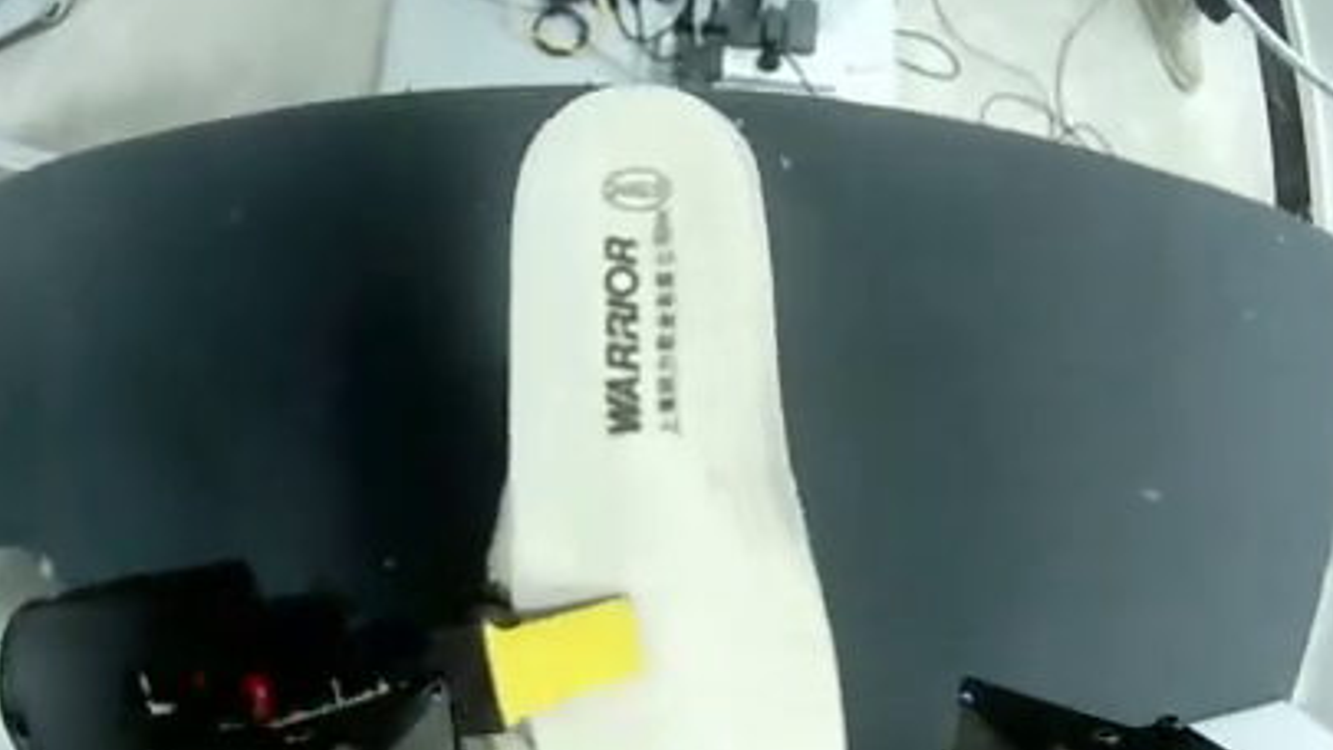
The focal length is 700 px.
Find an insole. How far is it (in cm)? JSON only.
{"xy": [663, 468], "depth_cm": 17.3}
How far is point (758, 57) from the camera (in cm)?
89.6
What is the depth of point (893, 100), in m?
0.951
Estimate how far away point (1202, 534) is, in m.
0.383
